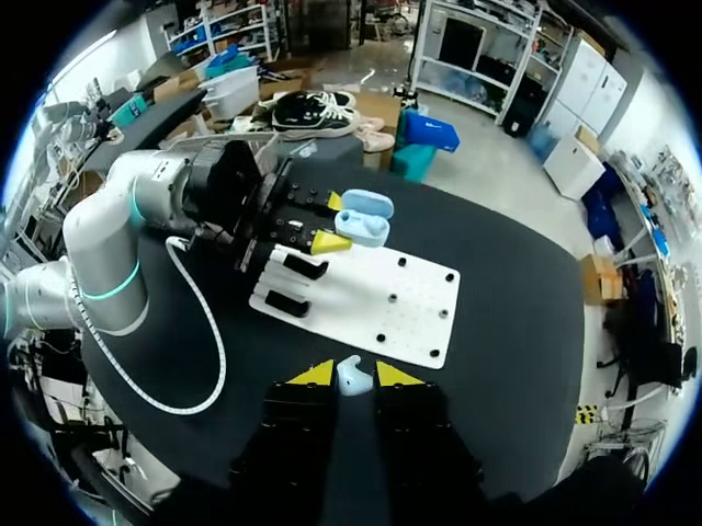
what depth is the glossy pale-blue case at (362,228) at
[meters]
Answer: About 0.205 meters.
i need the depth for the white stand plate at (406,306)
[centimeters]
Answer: About 32.8 centimeters.
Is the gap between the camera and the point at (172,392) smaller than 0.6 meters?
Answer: Yes.
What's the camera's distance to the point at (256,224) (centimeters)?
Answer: About 20.2 centimeters.
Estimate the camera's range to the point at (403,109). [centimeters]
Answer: About 120.9 centimeters.
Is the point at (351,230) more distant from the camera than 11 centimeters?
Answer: Yes.
